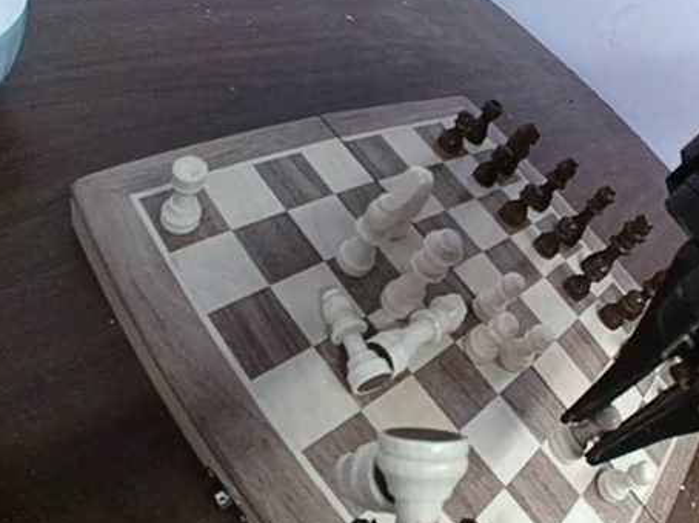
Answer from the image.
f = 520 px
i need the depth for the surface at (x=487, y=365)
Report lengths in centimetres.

It's about 22 cm away.

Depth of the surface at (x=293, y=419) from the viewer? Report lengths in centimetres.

Roughly 18 cm.

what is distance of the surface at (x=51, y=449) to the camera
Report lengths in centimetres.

Around 16 cm.

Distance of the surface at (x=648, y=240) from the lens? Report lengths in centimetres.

Roughly 42 cm from the viewpoint.

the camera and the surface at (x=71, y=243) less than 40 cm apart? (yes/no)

yes

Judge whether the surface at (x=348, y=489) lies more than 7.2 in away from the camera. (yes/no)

no

